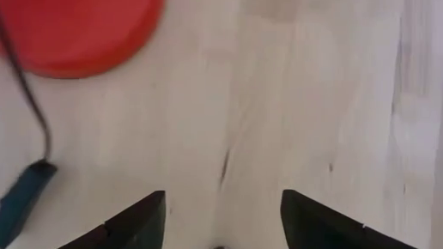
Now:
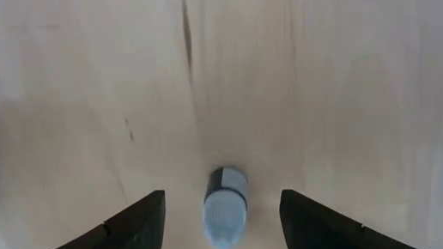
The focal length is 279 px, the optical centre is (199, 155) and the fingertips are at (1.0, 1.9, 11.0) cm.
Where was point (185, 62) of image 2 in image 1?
[218, 180]
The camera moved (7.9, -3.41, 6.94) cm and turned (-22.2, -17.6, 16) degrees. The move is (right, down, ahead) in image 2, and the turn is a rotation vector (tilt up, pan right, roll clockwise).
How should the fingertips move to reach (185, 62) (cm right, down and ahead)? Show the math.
In image 1: (218, 180)
Lens distortion: small
With the camera's turn undone = (218, 180) rotated by (22.2, 17.6, -16) degrees = (303, 47)
Parallax in x = 303 - 185 = 118 px
Pixels from centre = 303 - 199 = 104 px
Depth = (focal length * move right - pixels from centre * move ahead) / parallax = (279 * 7.9 - 104 * 6.94) / 118 = (2204.1 - 721.76) / 118 = 1482.34 / 118 = 12.6 cm
Right of the camera = (x - centre x) * depth / focal length = (185 - 199) * 12.6 / 279 = -0.6 cm
Down from the camera = (y - centre y) * depth / focal length = (62 - 155) * 12.6 / 279 = -4.2 cm
Offset = (right, down, depth) - fingertips = (-0.6, -4.2, 12.6) - (1.0, 1.9, 11.0) = (-1.6, -6.1, 1.6) cm
Would closing now pinch that exact spot? no
